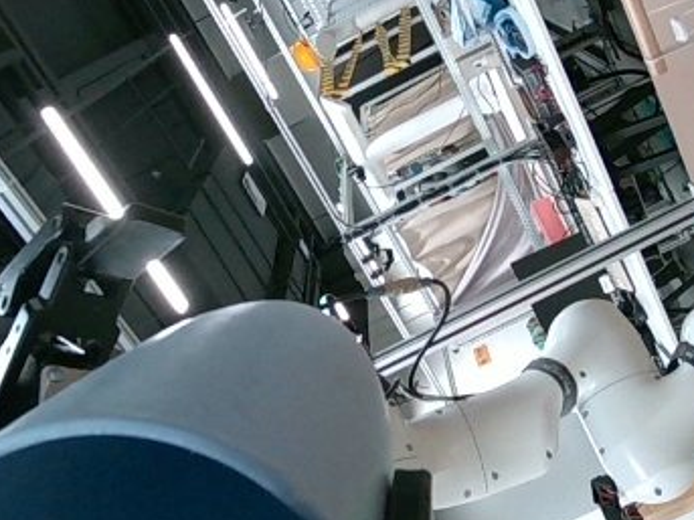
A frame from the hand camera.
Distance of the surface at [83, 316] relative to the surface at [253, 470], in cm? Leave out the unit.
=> 29.6
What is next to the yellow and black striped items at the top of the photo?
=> An orange object
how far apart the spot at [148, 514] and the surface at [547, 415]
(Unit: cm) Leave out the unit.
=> 67.9
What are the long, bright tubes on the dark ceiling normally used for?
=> Lighting the room
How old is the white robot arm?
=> The photo can't show how old the robot arm is.
